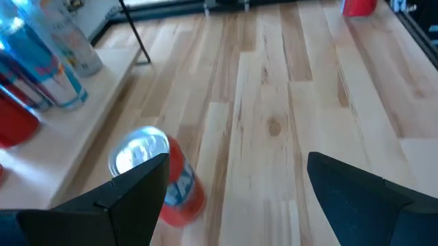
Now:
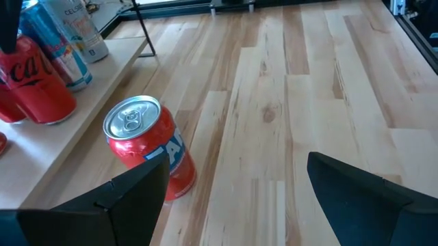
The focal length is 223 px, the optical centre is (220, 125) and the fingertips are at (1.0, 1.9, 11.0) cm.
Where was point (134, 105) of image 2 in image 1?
[140, 139]
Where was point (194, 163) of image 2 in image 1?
[202, 186]
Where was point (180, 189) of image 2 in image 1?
[191, 217]
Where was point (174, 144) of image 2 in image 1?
[185, 177]
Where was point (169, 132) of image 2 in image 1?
[179, 165]
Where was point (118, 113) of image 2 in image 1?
[124, 149]
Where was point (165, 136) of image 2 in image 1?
[176, 171]
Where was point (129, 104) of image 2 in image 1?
[134, 138]
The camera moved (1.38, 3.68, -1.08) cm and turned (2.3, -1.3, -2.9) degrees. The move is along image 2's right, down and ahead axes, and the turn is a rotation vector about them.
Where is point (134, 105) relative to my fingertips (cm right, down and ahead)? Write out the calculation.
In image 1: (140, 139)
Lens distortion: small
Corrected for the turn = (140, 139) rotated by (-2.3, 1.3, 2.9) degrees = (145, 144)
Parallax in y = 144 − 105 = 39 px
Pixels from centre = 144 − 125 = 19 px
Depth = (focal length × move down − pixels from centre × move ahead) / parallax = (223 × 3.68 − 19 × (-1.08)) / 39 = (820.64 − (-20.52)) / 39 = 841.16 / 39 = 21.6 cm
Right of the camera = (x − centre x) × depth / focal length = (134 − 220) × 21.6 / 223 = -8.3 cm
Down from the camera = (y − centre y) × depth / focal length = (105 − 125) × 21.6 / 223 = -1.9 cm
Offset = (right, down, depth) − fingertips = (-8.3, -1.9, 21.6) − (1.0, 1.9, 11.0) = (-9.3, -3.8, 10.6) cm
Would the fingertips close on that exact spot? no
